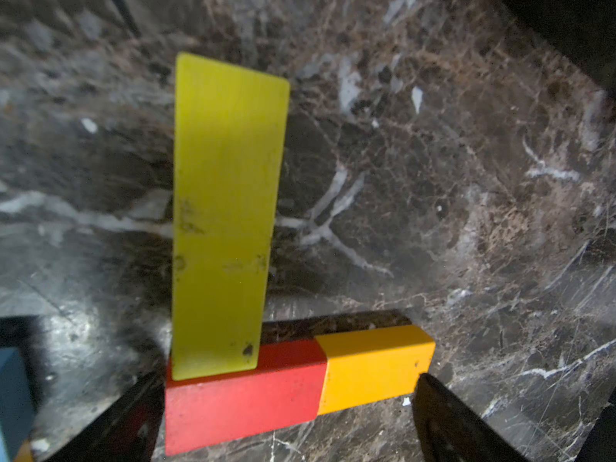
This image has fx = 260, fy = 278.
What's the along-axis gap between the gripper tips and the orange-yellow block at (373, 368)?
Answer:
Along the gripper's pointing direction, the orange-yellow block at (373, 368) lies ahead of the fingertips by 19 millimeters.
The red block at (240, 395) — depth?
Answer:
The estimated depth of the red block at (240, 395) from the camera is 98 millimeters.
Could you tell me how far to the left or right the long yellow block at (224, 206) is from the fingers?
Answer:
The lateral shift required before the jaws line up with the long yellow block at (224, 206) is 19 millimeters left.
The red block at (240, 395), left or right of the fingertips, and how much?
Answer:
Measured left/right from the fingertips, the red block at (240, 395) sits 18 millimeters left.
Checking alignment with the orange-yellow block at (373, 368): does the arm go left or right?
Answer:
To reach the orange-yellow block at (373, 368), the hand has to go right.
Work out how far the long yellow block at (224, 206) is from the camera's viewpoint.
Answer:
The estimated depth of the long yellow block at (224, 206) from the camera is 77 millimeters.
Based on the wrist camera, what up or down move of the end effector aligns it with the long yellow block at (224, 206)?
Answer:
The up/down move of the end effector in its own frame that lines it up with the long yellow block at (224, 206) is 60 millimeters up.
